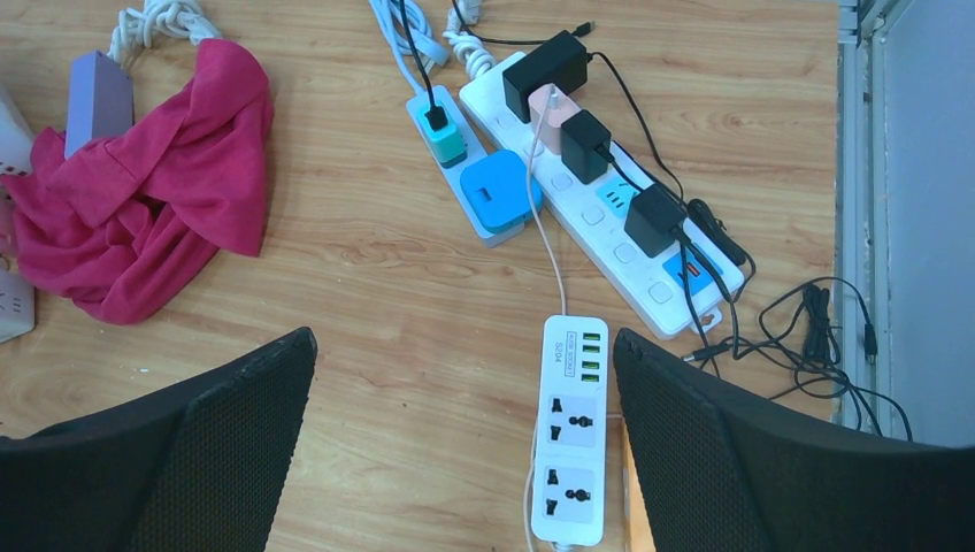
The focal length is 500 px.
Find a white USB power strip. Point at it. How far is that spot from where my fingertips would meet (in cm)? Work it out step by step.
Where the fingertips would meet: at (463, 338), depth ~ 14.9 cm
White USB power strip: at (570, 443), depth ~ 35.2 cm
Ahead = object depth - fingertip depth = 35.2 - 14.9 = 20.3 cm
Right of the fingertips ~ 6.8 cm
Down from the fingertips ~ 10.2 cm
Distance = sqrt(ahead**2 + right**2 + down**2) = sqrt(20.3**2 + 6.8**2 + 10.2**2) = 23.7 cm
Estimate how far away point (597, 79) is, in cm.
49.3
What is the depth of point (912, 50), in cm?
45.8
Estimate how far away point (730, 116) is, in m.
0.459
